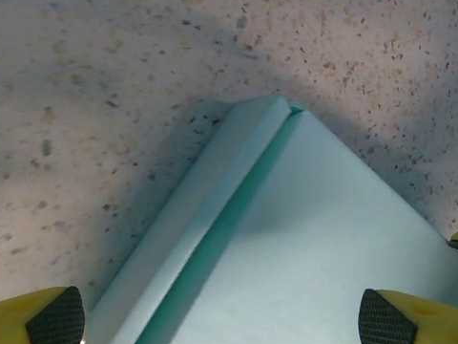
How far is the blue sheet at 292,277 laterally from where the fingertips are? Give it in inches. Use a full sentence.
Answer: For the fingers to line up with the blue sheet at 292,277, the hand should shift 0.9 inches to the right.
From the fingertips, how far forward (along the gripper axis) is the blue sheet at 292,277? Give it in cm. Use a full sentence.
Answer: Depth-wise, along the approach, the blue sheet at 292,277 lies in front of the fingers by 2.2 centimetres.
